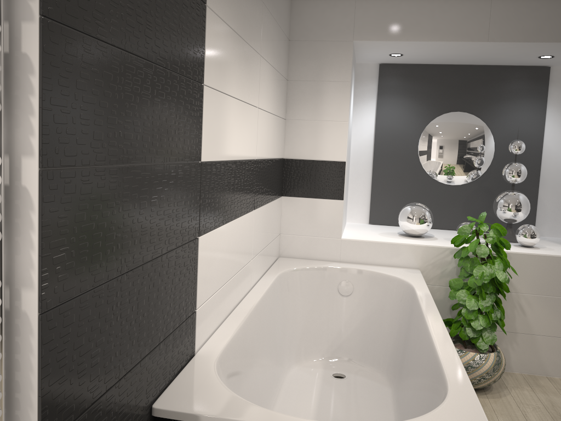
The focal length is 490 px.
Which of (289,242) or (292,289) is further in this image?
(289,242)

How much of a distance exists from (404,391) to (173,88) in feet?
6.68

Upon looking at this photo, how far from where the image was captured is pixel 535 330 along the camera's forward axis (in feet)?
10.9

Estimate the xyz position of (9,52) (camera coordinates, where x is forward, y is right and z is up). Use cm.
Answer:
(90, -50, 26)

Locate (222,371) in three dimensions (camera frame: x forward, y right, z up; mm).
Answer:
(1869, -225, -680)

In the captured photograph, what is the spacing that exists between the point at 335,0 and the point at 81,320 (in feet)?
9.67

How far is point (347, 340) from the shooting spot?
335 cm

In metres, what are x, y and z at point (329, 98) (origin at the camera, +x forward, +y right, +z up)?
(3.45, 0.35, 0.68)

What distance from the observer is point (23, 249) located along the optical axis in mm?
929

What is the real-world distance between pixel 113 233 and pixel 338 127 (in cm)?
248

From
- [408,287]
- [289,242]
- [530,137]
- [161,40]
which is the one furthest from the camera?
[530,137]

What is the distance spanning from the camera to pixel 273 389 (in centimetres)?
276

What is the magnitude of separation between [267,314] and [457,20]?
2.30 meters

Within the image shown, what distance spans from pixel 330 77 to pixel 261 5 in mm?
1000

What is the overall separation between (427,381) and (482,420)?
588 mm

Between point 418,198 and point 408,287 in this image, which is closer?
point 408,287

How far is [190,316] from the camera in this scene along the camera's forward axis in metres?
1.77

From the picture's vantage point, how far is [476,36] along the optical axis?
10.6 ft

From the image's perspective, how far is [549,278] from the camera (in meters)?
3.29

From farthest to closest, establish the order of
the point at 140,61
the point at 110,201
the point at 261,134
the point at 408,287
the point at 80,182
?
the point at 408,287
the point at 261,134
the point at 140,61
the point at 110,201
the point at 80,182

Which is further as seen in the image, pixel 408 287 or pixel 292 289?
pixel 292 289

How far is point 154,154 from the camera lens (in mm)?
1390

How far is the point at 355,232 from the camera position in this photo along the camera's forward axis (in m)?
3.80
